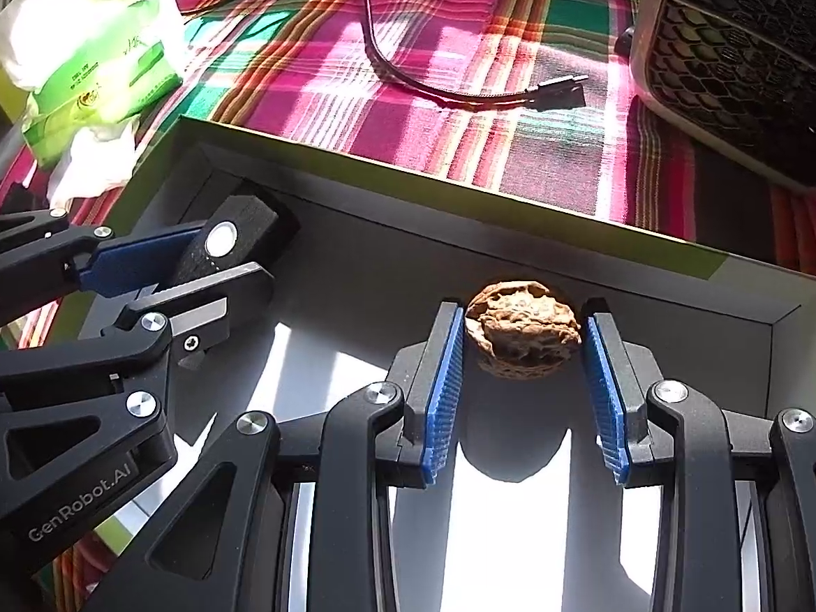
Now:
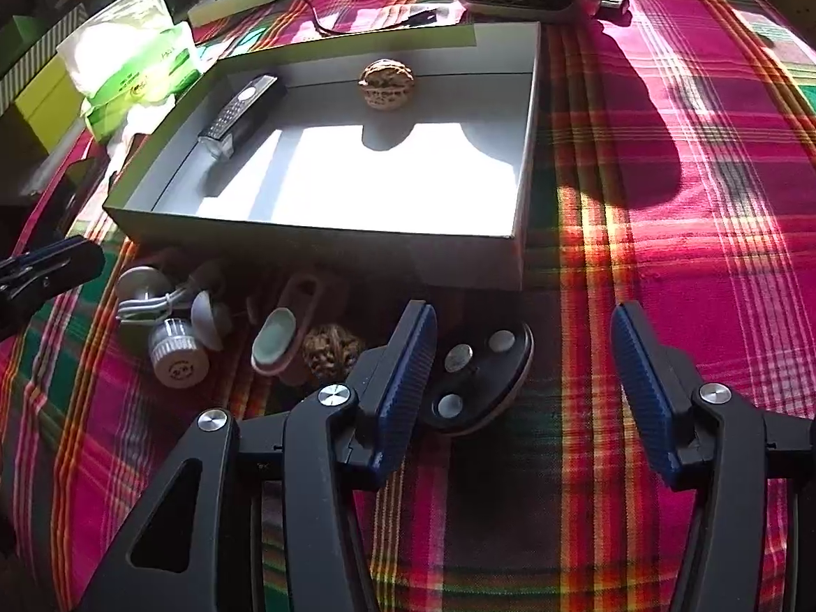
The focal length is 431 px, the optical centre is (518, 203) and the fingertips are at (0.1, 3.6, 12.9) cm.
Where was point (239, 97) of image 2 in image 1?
[208, 241]
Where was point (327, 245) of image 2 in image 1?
out of view
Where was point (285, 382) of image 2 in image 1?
out of view
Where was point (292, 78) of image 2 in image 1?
[315, 195]
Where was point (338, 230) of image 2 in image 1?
out of view
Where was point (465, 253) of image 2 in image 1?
out of view
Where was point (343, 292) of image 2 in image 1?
out of view
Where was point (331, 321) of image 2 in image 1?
out of view
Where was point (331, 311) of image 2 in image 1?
out of view
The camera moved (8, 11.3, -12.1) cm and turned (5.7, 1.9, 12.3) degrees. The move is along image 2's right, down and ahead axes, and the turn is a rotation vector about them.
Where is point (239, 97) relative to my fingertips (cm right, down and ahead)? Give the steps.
Same point in image 1: (208, 241)
Lens distortion: too large to triangulate
Depth ≈ 22.9 cm
Right of the camera ≈ -18.0 cm
Down from the camera ≈ -6.8 cm
Offset = (right, down, depth) - fingertips = (-18.0, -6.8, 22.9) - (0.1, 3.6, 12.9) = (-18.1, -10.4, 10.0) cm
Would the fingertips close on that exact spot? no
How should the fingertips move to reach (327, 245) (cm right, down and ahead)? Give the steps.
Same point in image 1: out of view, so can't triangulate
Depth ≈ 14.3 cm
Right of the camera ≈ -6.8 cm
Down from the camera ≈ 1.5 cm
Offset = (right, down, depth) - fingertips = (-6.8, 1.5, 14.3) - (0.1, 3.6, 12.9) = (-6.9, -2.1, 1.4) cm
Would the fingertips close on that exact spot? no
